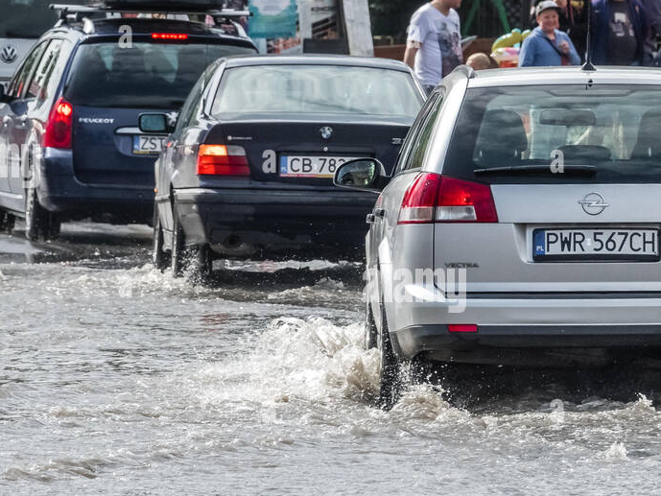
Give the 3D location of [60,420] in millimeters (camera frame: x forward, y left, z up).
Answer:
(9893, 1098, -704)

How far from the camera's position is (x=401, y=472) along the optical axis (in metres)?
8.67

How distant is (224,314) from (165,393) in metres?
3.42

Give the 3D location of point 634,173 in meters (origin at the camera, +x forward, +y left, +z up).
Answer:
(10.02, -1.26, 0.31)

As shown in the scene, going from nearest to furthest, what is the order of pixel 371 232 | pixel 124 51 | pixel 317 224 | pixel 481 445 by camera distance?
pixel 481 445 < pixel 371 232 < pixel 317 224 < pixel 124 51

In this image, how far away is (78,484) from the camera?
846cm

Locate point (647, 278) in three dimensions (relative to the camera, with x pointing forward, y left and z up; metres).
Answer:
(9.94, -1.30, -0.13)

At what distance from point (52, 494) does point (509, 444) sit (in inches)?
76.4

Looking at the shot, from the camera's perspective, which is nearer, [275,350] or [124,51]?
[275,350]

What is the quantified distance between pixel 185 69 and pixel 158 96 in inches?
13.3

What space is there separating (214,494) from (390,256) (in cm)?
231

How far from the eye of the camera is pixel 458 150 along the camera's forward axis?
33.0 ft

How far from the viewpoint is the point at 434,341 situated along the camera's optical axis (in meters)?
9.89

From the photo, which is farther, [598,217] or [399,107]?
[399,107]

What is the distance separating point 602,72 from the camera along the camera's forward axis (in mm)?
10436

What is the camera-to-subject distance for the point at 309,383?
1084 cm

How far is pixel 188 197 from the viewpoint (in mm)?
15036

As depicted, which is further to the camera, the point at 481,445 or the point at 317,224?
the point at 317,224

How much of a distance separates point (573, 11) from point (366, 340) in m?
10.8

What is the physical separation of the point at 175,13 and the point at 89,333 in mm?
6576

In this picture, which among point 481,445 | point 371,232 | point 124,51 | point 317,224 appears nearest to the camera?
point 481,445

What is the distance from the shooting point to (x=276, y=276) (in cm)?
1648

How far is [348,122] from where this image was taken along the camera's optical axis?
1488cm
